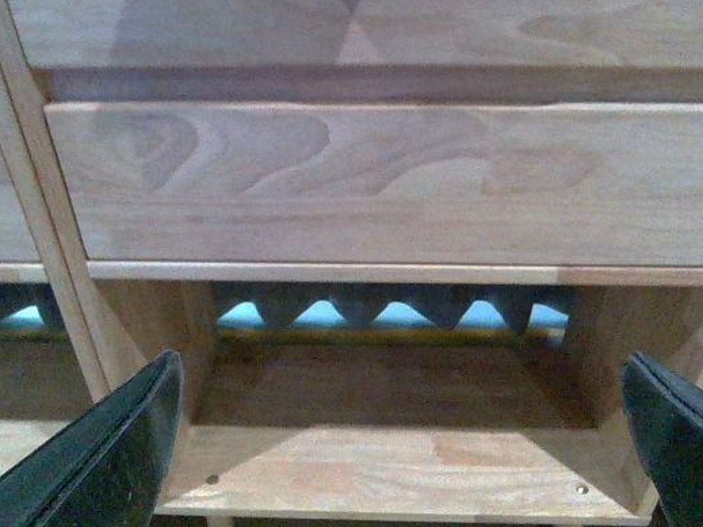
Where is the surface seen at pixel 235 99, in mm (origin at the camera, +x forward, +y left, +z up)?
(386, 84, 118)

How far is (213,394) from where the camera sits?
76.9 cm

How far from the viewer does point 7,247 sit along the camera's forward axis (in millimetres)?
461

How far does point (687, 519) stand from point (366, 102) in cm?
33.3

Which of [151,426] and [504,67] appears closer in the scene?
[151,426]

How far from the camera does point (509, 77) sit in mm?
369

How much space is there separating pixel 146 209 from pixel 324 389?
16.97 inches

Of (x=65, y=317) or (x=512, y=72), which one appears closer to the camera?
(x=512, y=72)

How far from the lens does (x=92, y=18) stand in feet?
1.175

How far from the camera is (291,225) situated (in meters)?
0.434

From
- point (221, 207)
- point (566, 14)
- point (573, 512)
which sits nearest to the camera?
point (566, 14)

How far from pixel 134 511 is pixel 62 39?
382 millimetres

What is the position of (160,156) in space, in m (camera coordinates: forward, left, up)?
(0.404, 0.144, 0.081)

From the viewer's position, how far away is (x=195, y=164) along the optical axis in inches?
16.02

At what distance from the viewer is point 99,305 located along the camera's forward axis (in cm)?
49.3

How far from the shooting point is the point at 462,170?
39.9 centimetres

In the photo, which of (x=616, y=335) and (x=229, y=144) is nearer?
(x=229, y=144)

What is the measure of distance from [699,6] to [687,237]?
17.8cm

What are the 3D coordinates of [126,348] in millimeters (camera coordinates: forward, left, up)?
(535, 223, -84)

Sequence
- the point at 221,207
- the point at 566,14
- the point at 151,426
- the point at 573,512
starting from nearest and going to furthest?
the point at 151,426 < the point at 566,14 < the point at 221,207 < the point at 573,512

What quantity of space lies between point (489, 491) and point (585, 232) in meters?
0.377

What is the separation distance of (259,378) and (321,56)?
1.781ft

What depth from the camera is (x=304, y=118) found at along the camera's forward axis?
1.248ft
